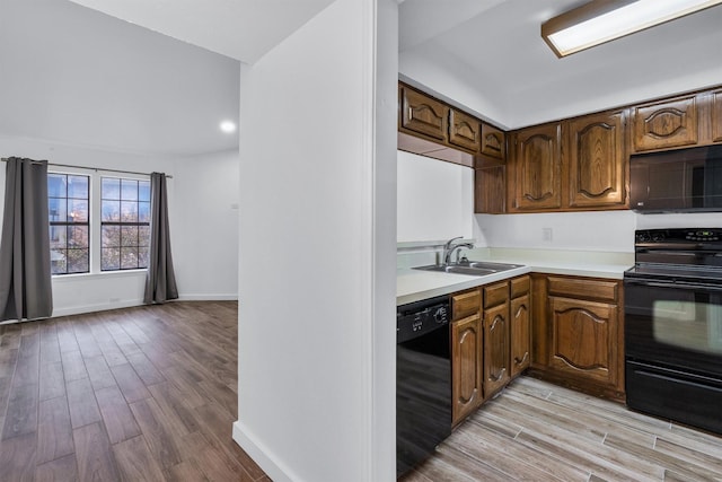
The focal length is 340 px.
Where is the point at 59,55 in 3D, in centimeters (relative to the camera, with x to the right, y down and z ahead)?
(-215, -132, 244)

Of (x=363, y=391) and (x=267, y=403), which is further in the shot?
(x=267, y=403)

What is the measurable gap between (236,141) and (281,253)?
3.98 metres

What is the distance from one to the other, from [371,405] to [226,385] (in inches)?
73.8

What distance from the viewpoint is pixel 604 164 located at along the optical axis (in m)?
2.61

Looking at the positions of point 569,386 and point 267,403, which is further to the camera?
point 569,386

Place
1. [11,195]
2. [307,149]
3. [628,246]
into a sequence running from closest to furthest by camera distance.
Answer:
[307,149] → [628,246] → [11,195]

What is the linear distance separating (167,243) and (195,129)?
224 centimetres

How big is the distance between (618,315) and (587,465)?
104cm

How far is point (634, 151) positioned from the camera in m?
2.48

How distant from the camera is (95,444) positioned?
1.92m

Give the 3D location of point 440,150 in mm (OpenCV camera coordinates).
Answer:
(575, -652, 2465)

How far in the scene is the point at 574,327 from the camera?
2.45 meters

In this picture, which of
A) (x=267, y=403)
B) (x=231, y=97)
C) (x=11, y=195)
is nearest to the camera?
(x=267, y=403)

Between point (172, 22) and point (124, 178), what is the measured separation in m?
4.92

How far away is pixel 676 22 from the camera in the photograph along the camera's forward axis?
2084mm

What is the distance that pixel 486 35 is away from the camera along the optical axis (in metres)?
2.13

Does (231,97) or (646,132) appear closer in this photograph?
(646,132)

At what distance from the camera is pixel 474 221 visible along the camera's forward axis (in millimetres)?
3299

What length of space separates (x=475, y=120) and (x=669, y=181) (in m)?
1.36

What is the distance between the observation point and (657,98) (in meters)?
2.39

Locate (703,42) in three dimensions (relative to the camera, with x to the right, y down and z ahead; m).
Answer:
(2.22, -1.29, 2.21)

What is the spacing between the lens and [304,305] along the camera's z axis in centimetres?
149
